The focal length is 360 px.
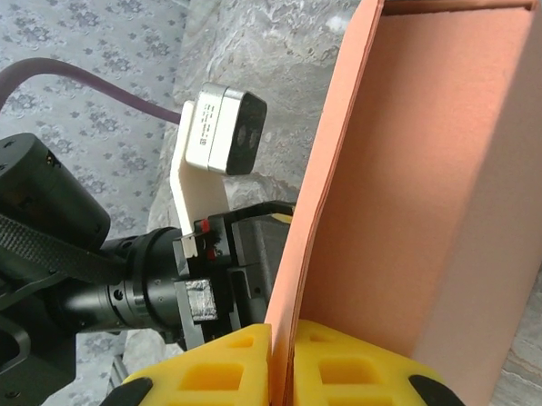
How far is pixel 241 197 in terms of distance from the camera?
366 millimetres

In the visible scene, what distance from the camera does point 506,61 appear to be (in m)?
0.076

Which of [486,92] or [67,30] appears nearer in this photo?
[486,92]

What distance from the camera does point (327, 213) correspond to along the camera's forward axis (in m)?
0.094

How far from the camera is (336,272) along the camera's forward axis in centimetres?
9.2

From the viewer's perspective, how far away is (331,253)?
0.304 ft

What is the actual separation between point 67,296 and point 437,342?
194 mm

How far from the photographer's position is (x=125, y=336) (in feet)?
2.253

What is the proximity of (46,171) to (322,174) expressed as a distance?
0.140m

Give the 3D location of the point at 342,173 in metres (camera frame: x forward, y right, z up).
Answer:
(0.093, 0.019, 0.008)

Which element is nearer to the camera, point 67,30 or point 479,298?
point 479,298

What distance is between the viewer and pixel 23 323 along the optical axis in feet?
0.612

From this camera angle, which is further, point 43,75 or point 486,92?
point 43,75

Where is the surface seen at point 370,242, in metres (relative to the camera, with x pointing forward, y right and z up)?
(0.088, 0.025, -0.010)

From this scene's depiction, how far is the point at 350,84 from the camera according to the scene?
0.263 ft

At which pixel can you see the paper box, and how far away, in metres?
[439,186], 0.082 metres

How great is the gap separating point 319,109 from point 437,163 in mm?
212

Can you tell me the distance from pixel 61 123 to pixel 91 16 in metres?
0.200
